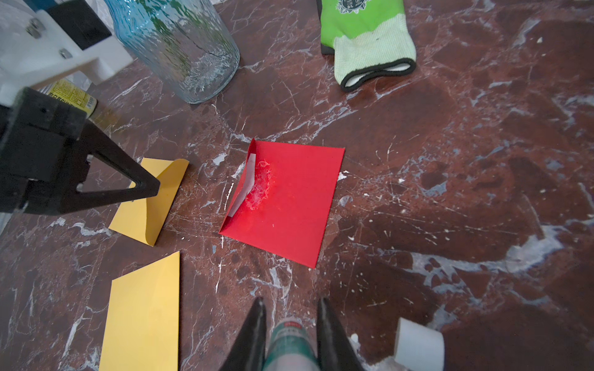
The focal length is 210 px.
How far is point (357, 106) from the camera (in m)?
0.22
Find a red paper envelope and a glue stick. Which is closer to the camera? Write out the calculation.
Red paper envelope: pixel (279, 209), depth ≈ 20.8 cm
Glue stick: pixel (291, 356), depth ≈ 6.4 cm
Depths: 6.4 < 20.8
Closer: glue stick
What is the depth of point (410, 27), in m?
0.23
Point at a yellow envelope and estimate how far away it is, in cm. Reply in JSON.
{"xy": [139, 219], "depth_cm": 28.2}
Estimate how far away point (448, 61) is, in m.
0.20
